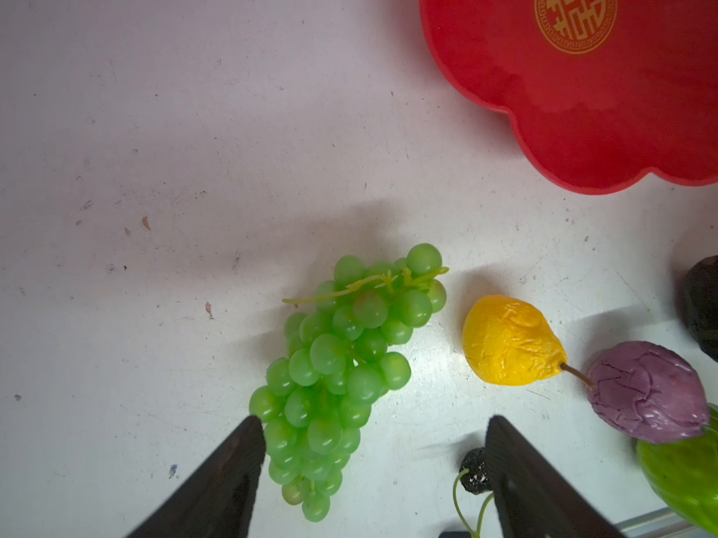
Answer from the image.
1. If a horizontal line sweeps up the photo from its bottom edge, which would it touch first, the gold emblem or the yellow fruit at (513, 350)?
the yellow fruit
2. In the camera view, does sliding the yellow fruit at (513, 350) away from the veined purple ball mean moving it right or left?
left
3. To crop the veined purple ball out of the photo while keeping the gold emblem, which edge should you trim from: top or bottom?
bottom
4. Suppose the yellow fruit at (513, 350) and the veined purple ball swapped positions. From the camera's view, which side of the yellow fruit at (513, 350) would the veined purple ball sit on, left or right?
left
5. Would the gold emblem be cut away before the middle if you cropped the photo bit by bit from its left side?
no
